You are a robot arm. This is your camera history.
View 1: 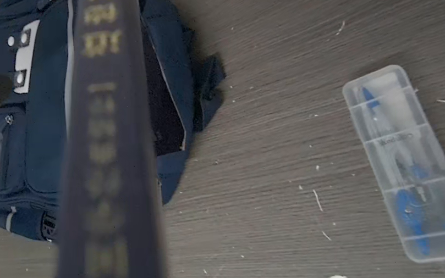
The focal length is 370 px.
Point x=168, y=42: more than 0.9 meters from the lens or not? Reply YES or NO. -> NO
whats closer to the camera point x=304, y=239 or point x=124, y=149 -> point x=124, y=149
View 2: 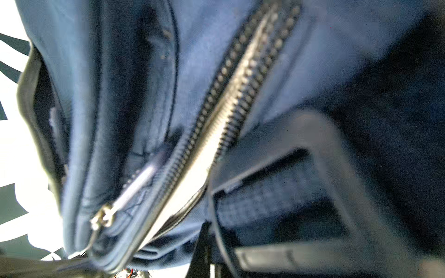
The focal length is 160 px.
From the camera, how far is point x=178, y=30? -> 0.049 meters
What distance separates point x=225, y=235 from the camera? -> 0.067 meters
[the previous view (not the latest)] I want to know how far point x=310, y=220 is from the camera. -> 0.342 meters
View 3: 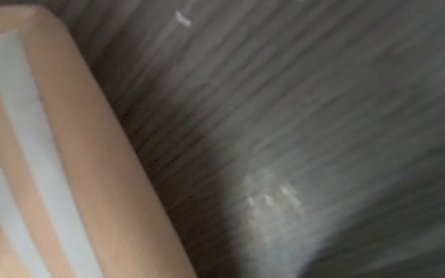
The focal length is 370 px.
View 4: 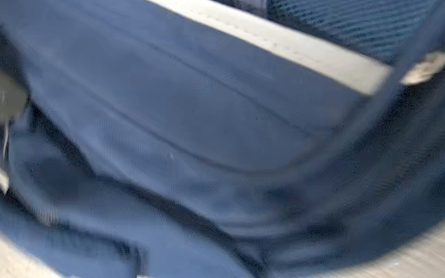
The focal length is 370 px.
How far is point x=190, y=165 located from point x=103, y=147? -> 0.047 meters
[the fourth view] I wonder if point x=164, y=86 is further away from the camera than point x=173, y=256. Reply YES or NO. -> NO
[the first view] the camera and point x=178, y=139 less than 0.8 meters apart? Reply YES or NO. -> YES
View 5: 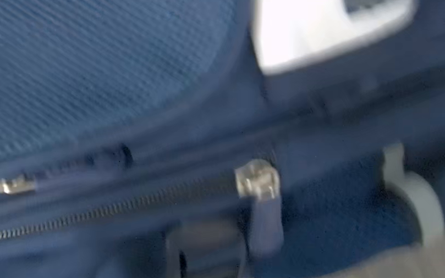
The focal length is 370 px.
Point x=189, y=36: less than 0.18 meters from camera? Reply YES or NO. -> YES
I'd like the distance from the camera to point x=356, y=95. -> 0.144 meters
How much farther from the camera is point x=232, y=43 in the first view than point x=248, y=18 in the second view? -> 0.347 meters
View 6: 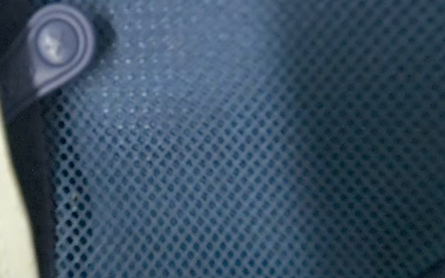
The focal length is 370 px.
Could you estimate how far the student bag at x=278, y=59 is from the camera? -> 0.068 meters
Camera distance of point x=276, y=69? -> 0.068 meters
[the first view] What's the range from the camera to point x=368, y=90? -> 0.316 meters
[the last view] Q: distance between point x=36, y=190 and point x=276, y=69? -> 0.049 meters
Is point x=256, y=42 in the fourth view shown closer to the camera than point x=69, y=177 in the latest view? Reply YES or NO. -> NO
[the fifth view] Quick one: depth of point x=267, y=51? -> 0.122 meters
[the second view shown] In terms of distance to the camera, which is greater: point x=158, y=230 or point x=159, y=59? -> point x=158, y=230
